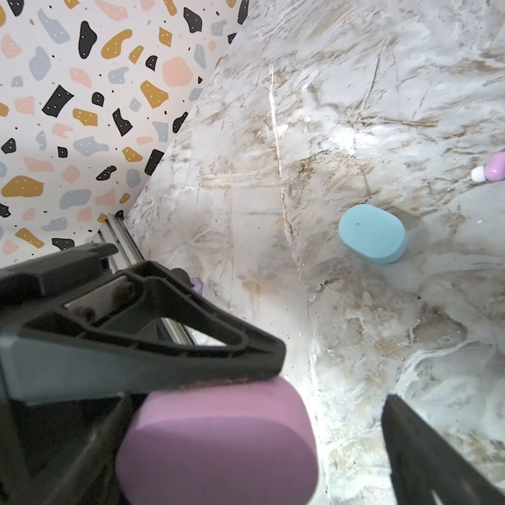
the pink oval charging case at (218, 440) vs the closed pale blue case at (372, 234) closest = pink oval charging case
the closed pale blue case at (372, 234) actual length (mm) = 60
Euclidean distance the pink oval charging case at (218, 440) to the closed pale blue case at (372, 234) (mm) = 211
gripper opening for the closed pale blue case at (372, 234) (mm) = 42
